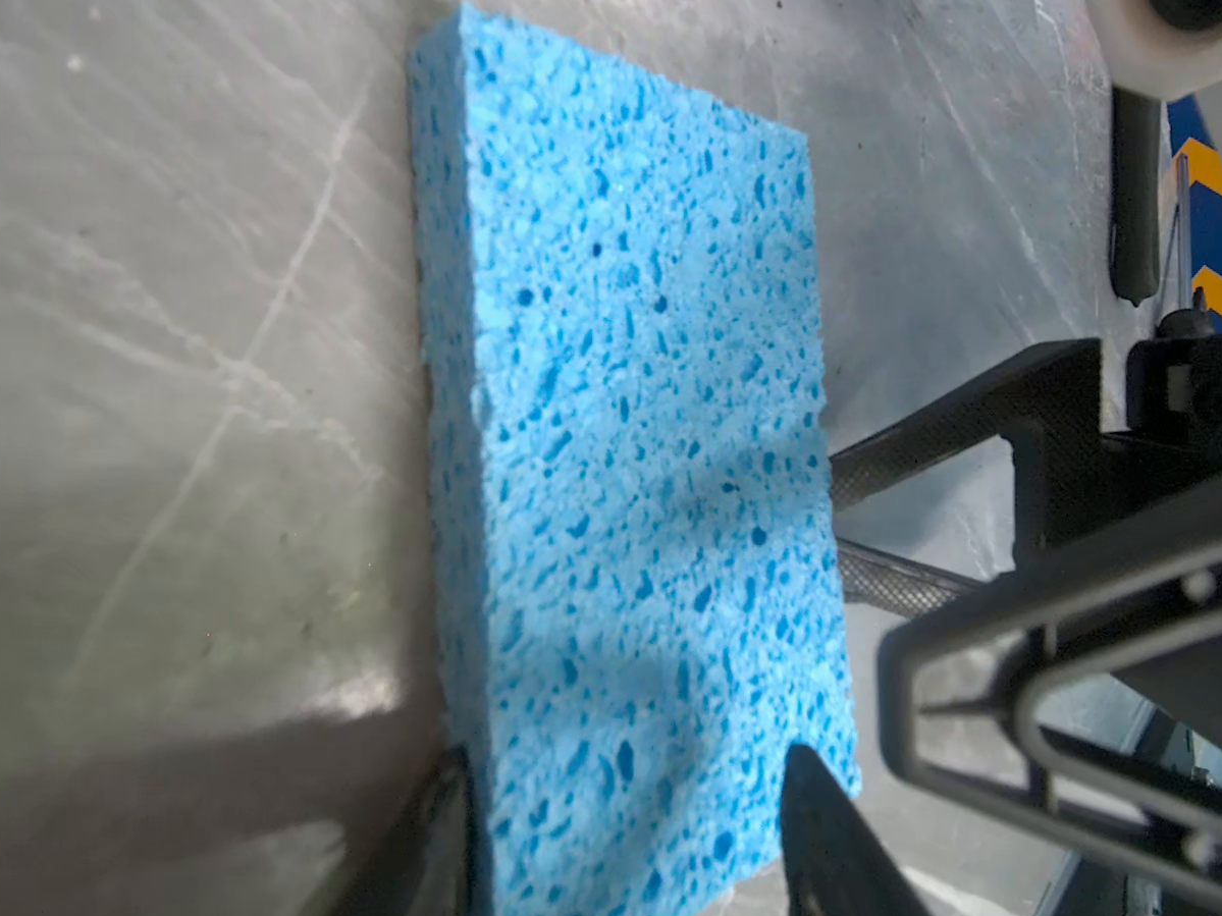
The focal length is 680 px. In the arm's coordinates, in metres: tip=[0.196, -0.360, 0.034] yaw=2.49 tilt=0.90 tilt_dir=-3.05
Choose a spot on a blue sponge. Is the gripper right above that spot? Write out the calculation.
Blue sponge: pixel (616, 231)
Where the gripper would land: (632, 784)
Gap right in the image ≈ -0.004 m
Gap up in the image ≈ 0.073 m
Image right, in the arm's axes = (cos(yaw), sin(yaw)) = (cos(2.49), sin(2.49)) = (-0.795, 0.606)
Image up, in the arm's axes = (-sin(yaw), cos(yaw)) = (-0.606, -0.795)
Move = gap right × image right + gap up × image up = -0.004 × (-0.795, 0.606) + 0.073 × (-0.606, -0.795) = (-0.041, -0.060) m
Goal = tip + move = (0.196, -0.360) + (-0.041, -0.060) = (0.155, -0.420) m
Distance to move = √((-0.041)² + (-0.060)²) = 0.073 m
Lined up (within 0.02 m)? 0.073 ≥ 0.02, so no
